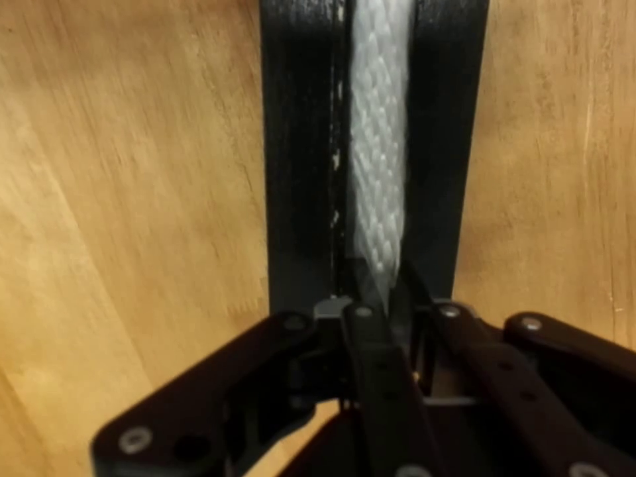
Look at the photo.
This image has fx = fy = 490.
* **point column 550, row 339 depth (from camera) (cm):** 11.7
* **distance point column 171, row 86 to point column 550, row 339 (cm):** 17.1
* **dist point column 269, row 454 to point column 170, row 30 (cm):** 23.0
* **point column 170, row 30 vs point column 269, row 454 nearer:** point column 170, row 30
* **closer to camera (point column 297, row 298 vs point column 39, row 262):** point column 297, row 298
